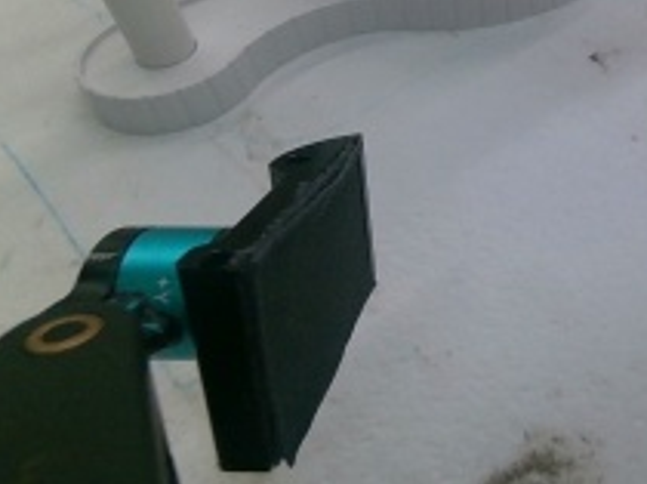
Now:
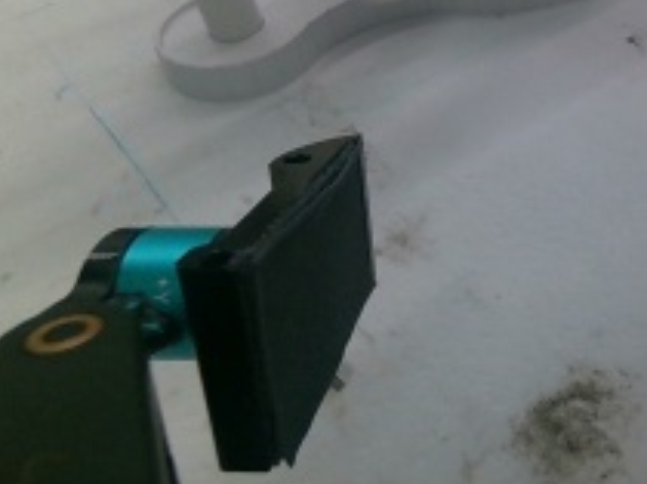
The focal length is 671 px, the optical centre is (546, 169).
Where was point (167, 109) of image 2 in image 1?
[91, 144]
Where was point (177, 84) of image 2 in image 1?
[99, 117]
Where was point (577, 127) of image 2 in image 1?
[536, 157]
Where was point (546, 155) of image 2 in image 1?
[503, 189]
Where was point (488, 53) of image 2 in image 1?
[441, 75]
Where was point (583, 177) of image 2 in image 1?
[542, 213]
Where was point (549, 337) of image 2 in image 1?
[504, 399]
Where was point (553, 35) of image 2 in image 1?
[511, 53]
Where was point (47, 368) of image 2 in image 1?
on the gripper
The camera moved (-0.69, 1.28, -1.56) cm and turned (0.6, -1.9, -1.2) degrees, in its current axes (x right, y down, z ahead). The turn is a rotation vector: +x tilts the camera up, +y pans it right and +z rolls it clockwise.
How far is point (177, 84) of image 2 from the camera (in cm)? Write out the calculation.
Same point in image 1: (99, 117)
Lens distortion: small
Corrected for the turn = (99, 117) rotated by (-0.6, 1.9, 1.2) degrees = (132, 116)
Disparity in x = 132 − 177 = -45 px
Pixels from centre = 132 − 546 = -414 px
Depth = (focal length × move right − pixels from centre × move ahead) / disparity = (671 × (-0.69) − (-414) × (-1.56)) / (-45) = (-462.99 − 645.84) / (-45) = -1108.83 / (-45) = 24.6 cm
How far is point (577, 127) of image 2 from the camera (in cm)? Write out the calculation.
Same point in image 1: (536, 157)
Lens distortion: small
Corrected for the turn = (536, 157) rotated by (-0.6, 1.9, 1.2) degrees = (558, 164)
Disparity in y = 164 − 127 = 37 px
Pixels from centre = 164 − 169 = -5 px
Depth = (focal length × move down − pixels from centre × move ahead) / disparity = (671 × 1.28 − (-5) × (-1.56)) / 37 = (858.88 − 7.8) / 37 = 851.08 / 37 = 23.0 cm
